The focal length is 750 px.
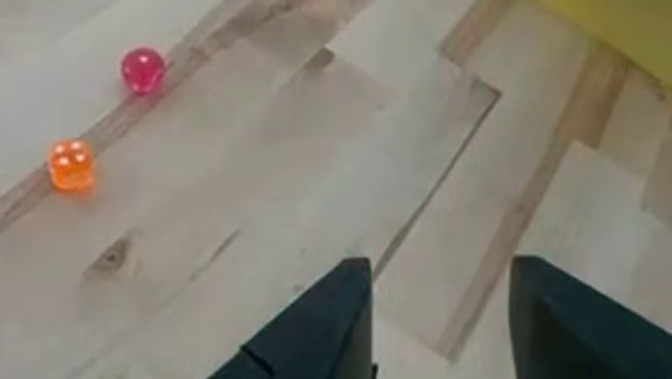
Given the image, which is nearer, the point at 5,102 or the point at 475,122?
the point at 5,102

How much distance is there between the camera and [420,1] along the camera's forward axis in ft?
1.372

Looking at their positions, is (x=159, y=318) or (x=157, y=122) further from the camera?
(x=157, y=122)

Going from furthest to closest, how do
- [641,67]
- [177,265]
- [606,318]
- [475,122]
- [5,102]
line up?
[641,67]
[475,122]
[5,102]
[177,265]
[606,318]

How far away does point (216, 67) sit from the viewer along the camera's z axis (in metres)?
0.348

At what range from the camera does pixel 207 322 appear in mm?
274

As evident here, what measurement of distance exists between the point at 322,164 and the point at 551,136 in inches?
5.03

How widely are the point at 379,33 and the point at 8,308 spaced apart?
8.88 inches

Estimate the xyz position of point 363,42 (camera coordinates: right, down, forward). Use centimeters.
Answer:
(1.5, -7.7, 38.4)

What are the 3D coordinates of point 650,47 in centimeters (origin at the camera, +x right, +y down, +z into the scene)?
(18.3, -8.3, 41.8)

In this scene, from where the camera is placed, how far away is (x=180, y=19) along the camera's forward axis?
36.0 centimetres

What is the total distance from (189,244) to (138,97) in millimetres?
76

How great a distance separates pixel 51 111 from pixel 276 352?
26.6 cm

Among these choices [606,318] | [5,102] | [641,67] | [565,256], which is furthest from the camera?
[641,67]

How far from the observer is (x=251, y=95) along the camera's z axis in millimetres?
344

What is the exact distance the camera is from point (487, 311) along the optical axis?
307 millimetres

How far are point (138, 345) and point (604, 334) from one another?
213 mm

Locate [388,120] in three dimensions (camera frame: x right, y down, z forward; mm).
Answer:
(26, -33, 356)

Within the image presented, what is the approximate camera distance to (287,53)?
1.199 ft

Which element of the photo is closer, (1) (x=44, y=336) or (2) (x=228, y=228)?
(1) (x=44, y=336)

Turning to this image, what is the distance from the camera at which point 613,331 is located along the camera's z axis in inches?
3.11

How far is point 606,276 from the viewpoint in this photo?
0.334 meters

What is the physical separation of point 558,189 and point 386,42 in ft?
0.384
